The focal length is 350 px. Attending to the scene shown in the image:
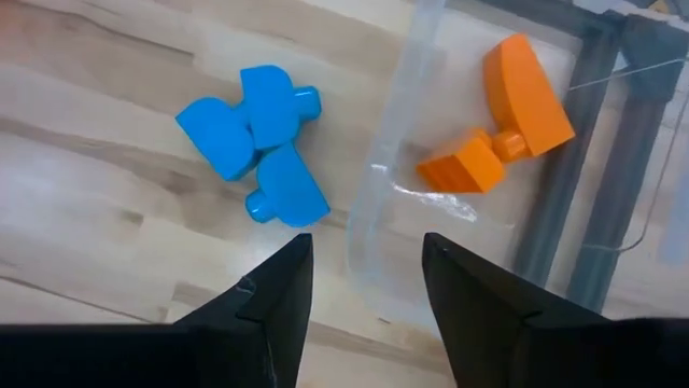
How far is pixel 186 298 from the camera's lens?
0.302 metres

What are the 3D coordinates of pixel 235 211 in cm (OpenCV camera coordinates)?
(-9.3, 1.7, 30.3)

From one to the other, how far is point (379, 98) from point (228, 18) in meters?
0.148

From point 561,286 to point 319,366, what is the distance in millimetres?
228

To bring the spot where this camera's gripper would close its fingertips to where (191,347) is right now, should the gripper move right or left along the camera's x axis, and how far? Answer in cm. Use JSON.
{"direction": "left", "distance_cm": 2.6}

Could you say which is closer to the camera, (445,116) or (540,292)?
(540,292)

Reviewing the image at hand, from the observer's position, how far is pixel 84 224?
298mm

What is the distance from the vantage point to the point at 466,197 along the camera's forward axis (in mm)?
312

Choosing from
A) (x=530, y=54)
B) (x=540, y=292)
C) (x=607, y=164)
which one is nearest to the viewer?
(x=540, y=292)

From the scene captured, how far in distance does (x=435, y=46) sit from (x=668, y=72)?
0.200 m

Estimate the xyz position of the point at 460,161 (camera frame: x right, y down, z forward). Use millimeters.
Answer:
(71, -18, 212)

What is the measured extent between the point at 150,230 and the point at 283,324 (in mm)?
279

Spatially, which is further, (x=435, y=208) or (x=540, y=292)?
(x=435, y=208)

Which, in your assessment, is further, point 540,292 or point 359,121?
point 359,121

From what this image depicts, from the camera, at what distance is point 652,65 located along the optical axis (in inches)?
11.79

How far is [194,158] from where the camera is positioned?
302 millimetres

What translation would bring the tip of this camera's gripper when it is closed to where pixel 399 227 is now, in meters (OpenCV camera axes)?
(0.040, 0.013, 0.201)

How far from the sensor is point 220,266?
0.994ft

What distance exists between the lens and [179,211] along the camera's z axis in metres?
0.301

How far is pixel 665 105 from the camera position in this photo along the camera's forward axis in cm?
30.1

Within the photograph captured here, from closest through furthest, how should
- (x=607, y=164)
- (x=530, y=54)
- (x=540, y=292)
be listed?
(x=540, y=292), (x=530, y=54), (x=607, y=164)

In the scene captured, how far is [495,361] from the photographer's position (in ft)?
0.222

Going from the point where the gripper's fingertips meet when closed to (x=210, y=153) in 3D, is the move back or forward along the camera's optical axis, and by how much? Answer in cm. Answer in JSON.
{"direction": "forward", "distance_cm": 16.2}

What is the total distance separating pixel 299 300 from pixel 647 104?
0.372 m

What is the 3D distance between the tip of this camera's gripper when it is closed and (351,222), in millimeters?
52

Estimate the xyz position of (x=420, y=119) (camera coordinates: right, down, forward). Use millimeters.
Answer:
(68, -64, 310)

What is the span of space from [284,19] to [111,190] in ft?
0.688
